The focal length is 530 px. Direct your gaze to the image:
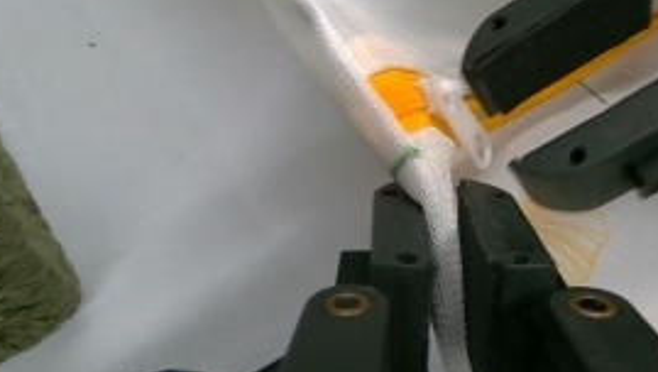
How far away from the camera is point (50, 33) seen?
171mm

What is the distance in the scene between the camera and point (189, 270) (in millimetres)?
146

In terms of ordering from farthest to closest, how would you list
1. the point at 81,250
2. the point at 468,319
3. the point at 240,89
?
the point at 240,89, the point at 81,250, the point at 468,319

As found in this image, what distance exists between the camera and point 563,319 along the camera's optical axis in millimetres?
58

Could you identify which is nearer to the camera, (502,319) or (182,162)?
(502,319)

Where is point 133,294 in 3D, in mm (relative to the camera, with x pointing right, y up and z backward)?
(-49, -28, -140)

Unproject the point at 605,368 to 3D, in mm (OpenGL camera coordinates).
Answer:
(27, -18, -48)

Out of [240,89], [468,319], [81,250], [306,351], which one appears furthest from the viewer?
[240,89]

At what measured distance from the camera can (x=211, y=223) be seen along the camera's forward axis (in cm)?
15.2

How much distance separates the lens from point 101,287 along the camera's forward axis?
14.0 cm

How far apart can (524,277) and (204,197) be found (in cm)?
10.8

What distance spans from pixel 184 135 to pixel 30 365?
0.232 ft

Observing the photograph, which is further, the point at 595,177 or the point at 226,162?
the point at 226,162

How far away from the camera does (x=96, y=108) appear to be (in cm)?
16.2

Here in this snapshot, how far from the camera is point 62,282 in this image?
0.392 feet

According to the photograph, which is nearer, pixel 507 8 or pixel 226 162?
pixel 507 8

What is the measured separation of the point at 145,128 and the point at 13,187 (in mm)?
43

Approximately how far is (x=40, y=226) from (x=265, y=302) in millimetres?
55

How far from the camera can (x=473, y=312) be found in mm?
77

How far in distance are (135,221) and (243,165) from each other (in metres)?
0.03

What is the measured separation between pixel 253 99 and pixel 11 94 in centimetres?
6.5

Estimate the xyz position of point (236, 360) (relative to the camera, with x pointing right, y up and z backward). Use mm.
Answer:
(-23, -45, -137)

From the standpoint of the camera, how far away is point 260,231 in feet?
0.50
